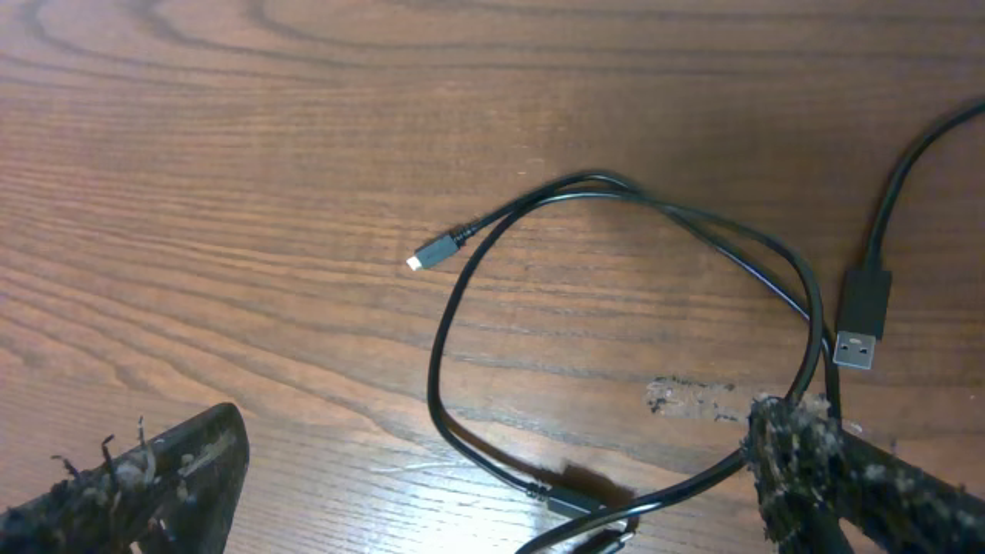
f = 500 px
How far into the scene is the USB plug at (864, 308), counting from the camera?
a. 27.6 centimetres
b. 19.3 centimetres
b
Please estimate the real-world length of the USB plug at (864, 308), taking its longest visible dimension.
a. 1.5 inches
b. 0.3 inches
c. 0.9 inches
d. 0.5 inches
a
